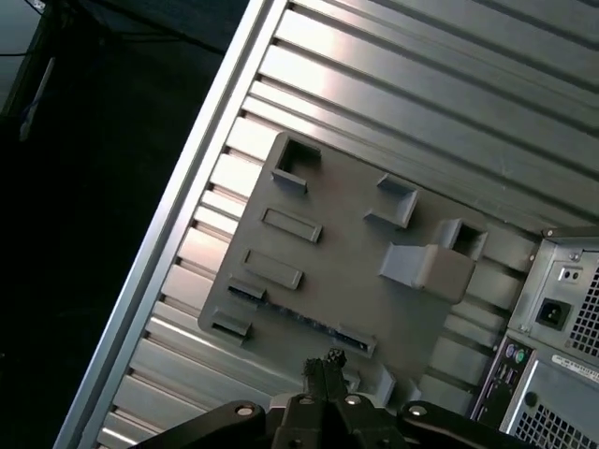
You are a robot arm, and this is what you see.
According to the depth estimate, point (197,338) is 36.2 cm from the camera.
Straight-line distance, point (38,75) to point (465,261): 138.7 cm.
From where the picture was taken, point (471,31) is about 36.5 cm away.
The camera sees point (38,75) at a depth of 114.1 cm.
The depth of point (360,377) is 35.0 cm.
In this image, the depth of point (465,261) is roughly 21.5 cm.
